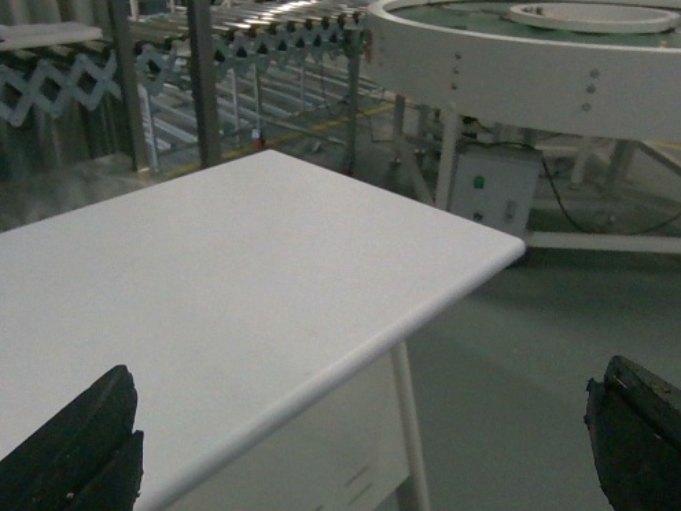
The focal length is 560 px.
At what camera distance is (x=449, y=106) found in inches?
68.60

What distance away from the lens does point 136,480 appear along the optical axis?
9.8cm

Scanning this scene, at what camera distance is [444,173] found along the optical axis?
1850mm

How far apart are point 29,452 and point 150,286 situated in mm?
537

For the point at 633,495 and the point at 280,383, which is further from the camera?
the point at 280,383

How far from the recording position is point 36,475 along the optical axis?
0.069 m

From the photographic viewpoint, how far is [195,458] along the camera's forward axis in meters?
0.385

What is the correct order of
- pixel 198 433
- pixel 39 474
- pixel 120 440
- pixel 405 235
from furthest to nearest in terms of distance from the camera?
pixel 405 235 > pixel 198 433 > pixel 120 440 > pixel 39 474

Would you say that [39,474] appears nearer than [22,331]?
Yes

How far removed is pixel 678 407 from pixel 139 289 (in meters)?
0.565

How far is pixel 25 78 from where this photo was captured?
1.507 metres

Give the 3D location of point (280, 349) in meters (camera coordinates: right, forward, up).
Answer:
(-0.054, 0.493, -0.084)

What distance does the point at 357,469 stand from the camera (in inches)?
30.85

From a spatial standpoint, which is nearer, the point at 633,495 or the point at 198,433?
the point at 633,495

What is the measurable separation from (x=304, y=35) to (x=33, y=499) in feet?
8.065

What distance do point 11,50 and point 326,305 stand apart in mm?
1479

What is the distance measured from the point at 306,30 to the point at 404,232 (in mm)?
1889

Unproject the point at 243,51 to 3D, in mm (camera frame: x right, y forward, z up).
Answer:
(-368, 2095, 773)

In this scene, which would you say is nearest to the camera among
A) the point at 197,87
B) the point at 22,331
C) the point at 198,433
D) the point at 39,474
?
the point at 39,474

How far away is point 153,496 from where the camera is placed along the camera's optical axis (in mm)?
360

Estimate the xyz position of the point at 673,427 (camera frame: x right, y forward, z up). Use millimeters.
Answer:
(49, 83, -26)

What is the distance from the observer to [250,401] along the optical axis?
43.4 cm

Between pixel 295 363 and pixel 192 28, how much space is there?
91.9 cm
